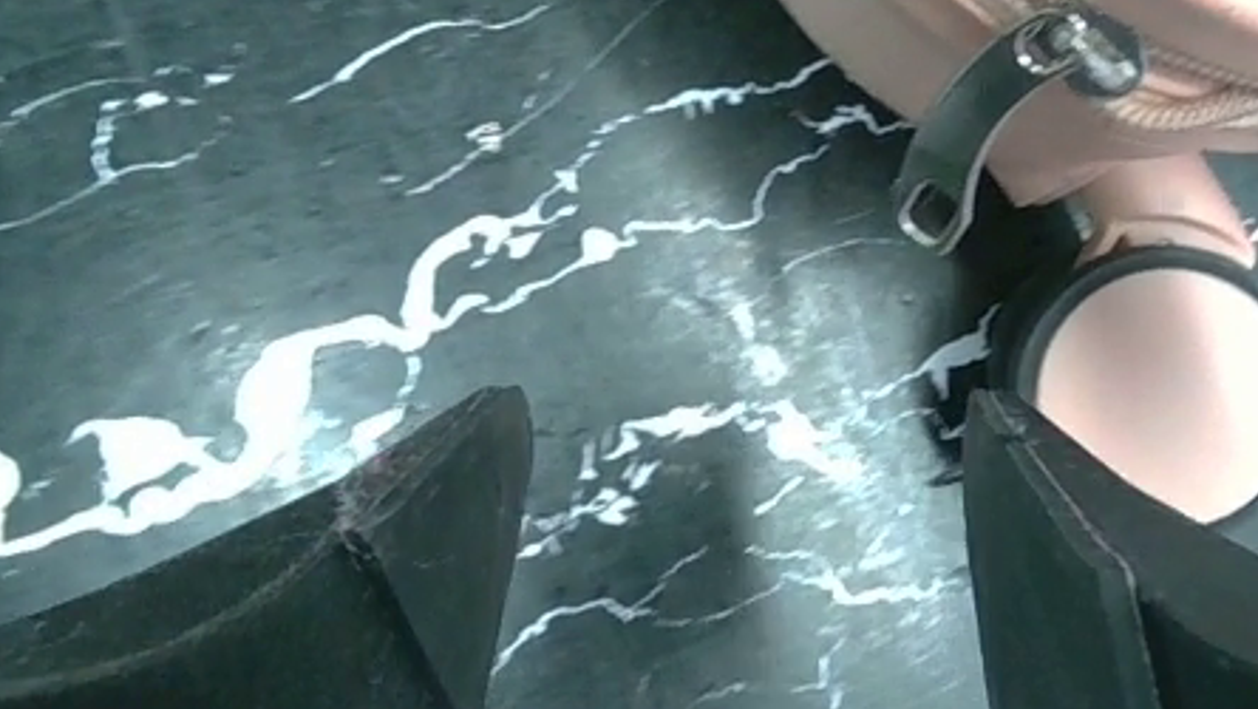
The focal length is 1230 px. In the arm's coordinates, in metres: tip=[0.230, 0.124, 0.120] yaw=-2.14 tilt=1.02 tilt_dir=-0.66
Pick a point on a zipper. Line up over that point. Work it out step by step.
Zipper: at (1061, 43)
Where the gripper would land: (682, 427)
Gap right in the picture ≈ 0.039 m
Gap up in the picture ≈ 0.044 m
Picture right, in the arm's axes = (cos(yaw), sin(yaw)) = (cos(-2.14), sin(-2.14)) = (-0.539, -0.842)
Picture up, in the arm's axes = (-sin(yaw), cos(yaw)) = (0.842, -0.539)
Move = gap right · picture right + gap up · picture up = 0.039 · (-0.539, -0.842) + 0.044 · (0.842, -0.539) = (0.016, -0.057) m
New position = tip + move = (0.230, 0.124) + (0.016, -0.057) = (0.246, 0.067) m
Distance to move = √(0.016² + (-0.057)²) = 0.059 m
Lined up to begin with (within 0.02 m)? 0.059 ≥ 0.02, so no
